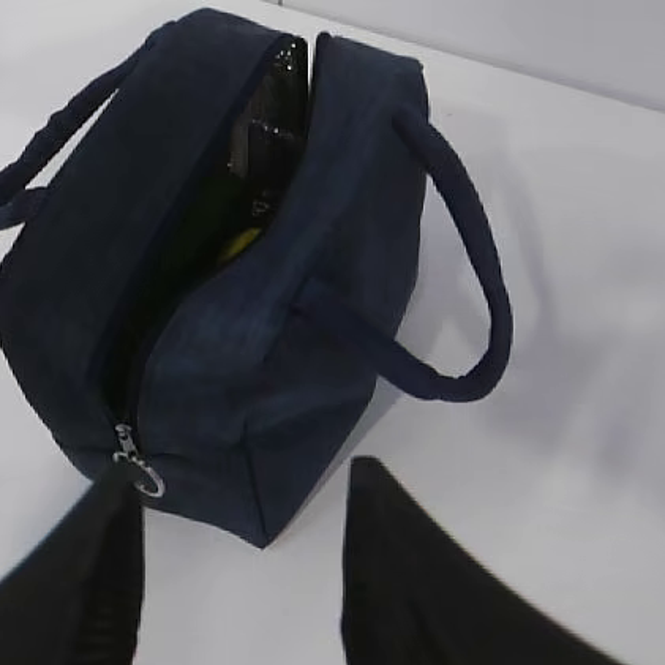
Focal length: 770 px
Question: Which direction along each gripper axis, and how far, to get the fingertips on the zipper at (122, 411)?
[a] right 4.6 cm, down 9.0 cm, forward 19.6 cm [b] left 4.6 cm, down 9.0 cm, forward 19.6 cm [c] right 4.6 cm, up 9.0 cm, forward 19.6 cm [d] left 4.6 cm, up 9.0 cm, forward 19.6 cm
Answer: [b] left 4.6 cm, down 9.0 cm, forward 19.6 cm

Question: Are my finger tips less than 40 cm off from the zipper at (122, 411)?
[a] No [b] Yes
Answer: [b] Yes

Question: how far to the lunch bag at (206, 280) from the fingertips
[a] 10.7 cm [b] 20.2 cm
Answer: [b] 20.2 cm

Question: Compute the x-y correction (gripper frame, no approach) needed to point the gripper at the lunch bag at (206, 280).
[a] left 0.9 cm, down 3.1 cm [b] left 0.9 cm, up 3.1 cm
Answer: [a] left 0.9 cm, down 3.1 cm

